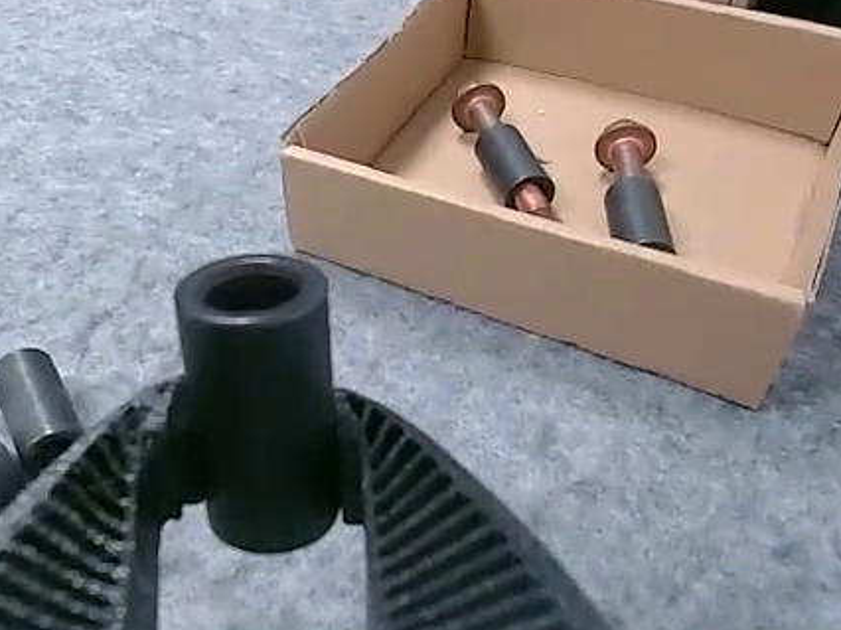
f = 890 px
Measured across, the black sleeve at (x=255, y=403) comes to two centimetres.
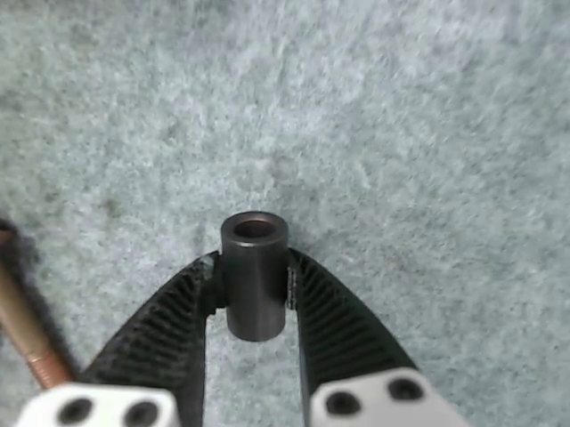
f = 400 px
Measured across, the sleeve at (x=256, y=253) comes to two centimetres.
